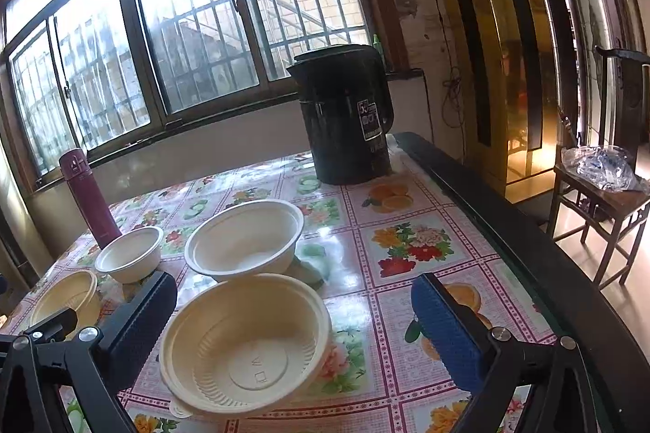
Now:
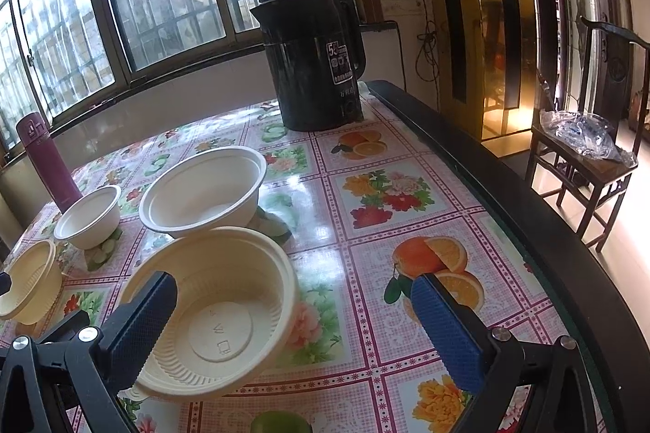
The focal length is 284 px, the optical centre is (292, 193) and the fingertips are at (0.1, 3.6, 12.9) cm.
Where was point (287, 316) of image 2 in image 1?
[319, 352]
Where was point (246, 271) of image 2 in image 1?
[284, 313]
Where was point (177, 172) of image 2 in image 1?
[219, 221]
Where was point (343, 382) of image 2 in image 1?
[366, 408]
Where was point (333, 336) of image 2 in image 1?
[359, 370]
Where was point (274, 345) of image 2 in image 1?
[306, 376]
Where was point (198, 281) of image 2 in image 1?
[239, 320]
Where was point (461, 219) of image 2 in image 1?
[477, 267]
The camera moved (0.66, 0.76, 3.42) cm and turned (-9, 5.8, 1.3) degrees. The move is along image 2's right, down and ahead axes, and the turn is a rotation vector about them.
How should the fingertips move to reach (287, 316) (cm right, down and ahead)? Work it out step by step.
Same point in image 1: (319, 352)
Lens distortion: too large to triangulate
Depth by eye ~ 15.3 cm
Right of the camera ~ -0.3 cm
Down from the camera ~ 7.1 cm
Offset = (right, down, depth) - fingertips = (-0.3, 7.1, 15.3) - (0.1, 3.6, 12.9) = (-0.4, 3.5, 2.4) cm
Between the fingers? no
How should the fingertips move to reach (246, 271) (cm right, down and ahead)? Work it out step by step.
Same point in image 1: (284, 313)
Lens distortion: too large to triangulate
Depth by eye ~ 23.0 cm
Right of the camera ~ -3.8 cm
Down from the camera ~ 6.6 cm
Offset = (right, down, depth) - fingertips = (-3.8, 6.6, 23.0) - (0.1, 3.6, 12.9) = (-3.9, 3.0, 10.1) cm
Between the fingers? no
